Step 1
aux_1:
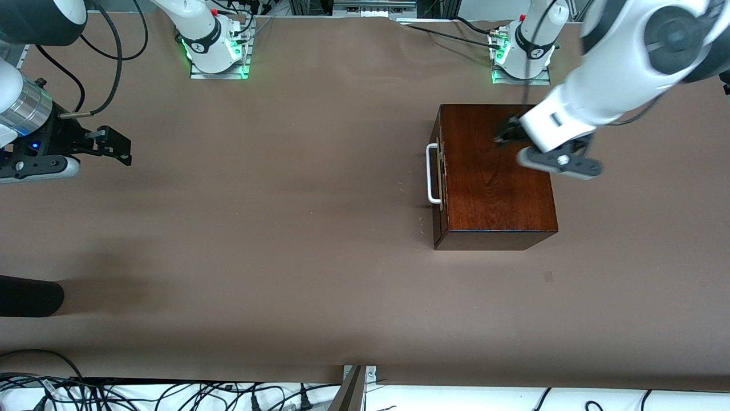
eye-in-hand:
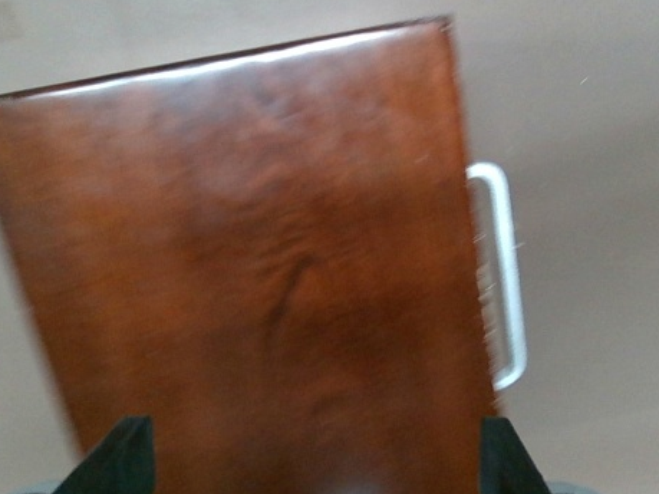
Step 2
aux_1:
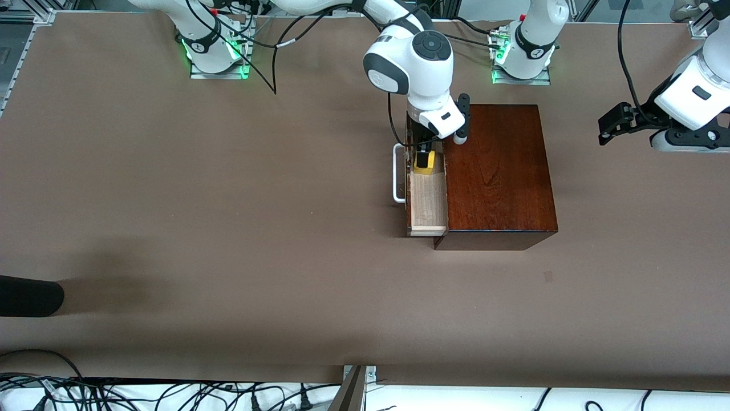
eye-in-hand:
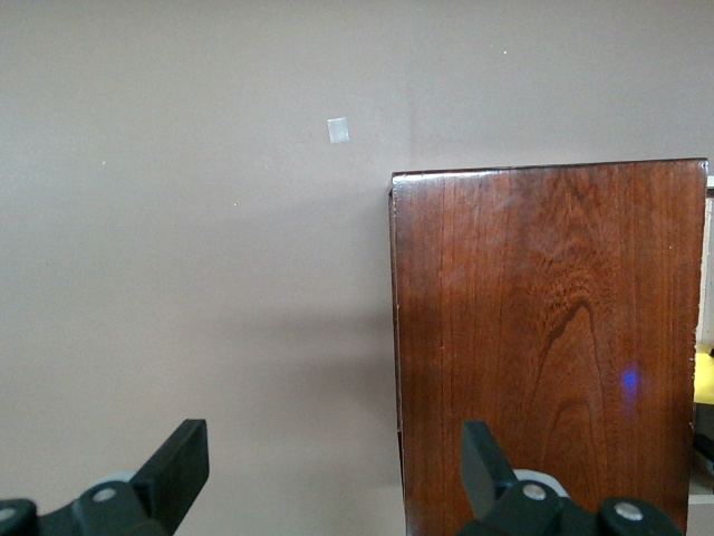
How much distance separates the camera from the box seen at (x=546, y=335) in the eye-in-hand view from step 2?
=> about 36.8cm
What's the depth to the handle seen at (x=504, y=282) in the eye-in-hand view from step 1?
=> about 54.8cm
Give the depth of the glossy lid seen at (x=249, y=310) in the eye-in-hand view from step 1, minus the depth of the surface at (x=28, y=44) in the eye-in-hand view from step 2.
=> -23.3cm
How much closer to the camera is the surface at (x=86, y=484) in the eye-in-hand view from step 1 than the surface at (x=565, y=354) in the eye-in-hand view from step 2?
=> 24.7cm
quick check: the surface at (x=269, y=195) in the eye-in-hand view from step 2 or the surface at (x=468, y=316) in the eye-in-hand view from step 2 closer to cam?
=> the surface at (x=468, y=316) in the eye-in-hand view from step 2
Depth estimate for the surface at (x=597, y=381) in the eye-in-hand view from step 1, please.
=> about 58.8cm
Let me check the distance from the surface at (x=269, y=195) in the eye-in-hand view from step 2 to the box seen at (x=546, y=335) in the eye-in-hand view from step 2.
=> about 37.6cm
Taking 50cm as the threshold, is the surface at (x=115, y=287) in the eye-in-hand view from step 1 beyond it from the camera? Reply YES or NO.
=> NO
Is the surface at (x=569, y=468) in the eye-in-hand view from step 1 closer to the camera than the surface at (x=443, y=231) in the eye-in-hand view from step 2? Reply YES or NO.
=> NO
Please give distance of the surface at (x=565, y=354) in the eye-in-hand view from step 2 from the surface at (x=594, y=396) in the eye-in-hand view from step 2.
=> about 4.8cm
